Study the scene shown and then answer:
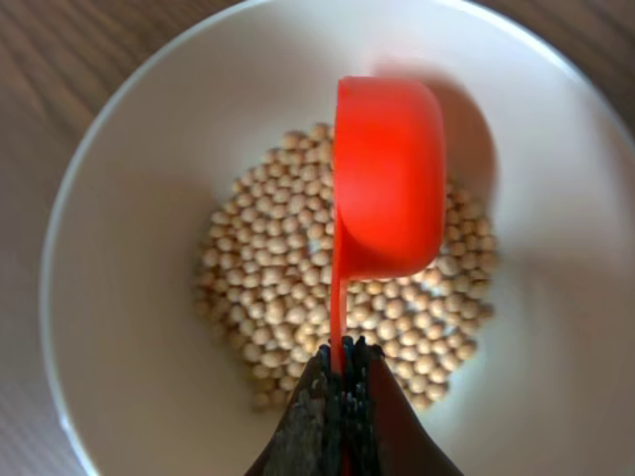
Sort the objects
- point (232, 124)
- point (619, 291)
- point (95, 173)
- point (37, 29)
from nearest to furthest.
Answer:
point (619, 291)
point (95, 173)
point (232, 124)
point (37, 29)

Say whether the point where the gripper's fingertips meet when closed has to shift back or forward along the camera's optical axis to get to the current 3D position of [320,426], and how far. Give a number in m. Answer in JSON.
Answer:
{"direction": "back", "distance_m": 0.026}

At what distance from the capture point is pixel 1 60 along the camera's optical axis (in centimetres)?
26.2

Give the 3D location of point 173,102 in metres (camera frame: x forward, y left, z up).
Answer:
(0.137, 0.045, 0.043)

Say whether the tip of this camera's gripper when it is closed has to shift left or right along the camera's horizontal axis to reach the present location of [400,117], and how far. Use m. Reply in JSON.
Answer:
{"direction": "right", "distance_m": 0.020}

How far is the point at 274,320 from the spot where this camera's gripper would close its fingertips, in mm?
79

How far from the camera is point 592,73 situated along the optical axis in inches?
7.99

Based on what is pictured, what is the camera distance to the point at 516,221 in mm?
149

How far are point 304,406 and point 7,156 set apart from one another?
0.265 metres

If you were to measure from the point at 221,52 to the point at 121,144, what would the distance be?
0.042 meters

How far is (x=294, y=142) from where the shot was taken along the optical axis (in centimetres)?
17.5

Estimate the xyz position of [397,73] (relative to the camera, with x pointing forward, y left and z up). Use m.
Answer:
(0.141, -0.027, 0.055)

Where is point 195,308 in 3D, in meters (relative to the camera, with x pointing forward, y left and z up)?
(0.175, 0.049, -0.028)

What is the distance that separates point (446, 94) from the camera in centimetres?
13.8

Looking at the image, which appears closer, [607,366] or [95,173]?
[607,366]

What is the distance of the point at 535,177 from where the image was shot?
5.16 inches

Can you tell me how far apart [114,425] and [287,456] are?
0.305 feet

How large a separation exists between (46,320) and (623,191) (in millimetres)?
161

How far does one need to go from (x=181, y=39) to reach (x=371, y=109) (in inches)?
2.31

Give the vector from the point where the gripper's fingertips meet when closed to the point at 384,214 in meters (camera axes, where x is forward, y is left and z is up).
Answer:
(0.020, -0.015, 0.041)

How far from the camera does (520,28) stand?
0.360 ft

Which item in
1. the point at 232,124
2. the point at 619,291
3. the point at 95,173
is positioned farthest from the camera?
the point at 232,124

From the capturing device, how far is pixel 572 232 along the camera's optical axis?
124 millimetres

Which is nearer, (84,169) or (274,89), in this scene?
(84,169)

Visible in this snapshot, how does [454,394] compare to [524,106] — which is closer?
[524,106]

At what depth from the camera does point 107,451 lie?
125 mm

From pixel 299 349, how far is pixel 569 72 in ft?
0.424
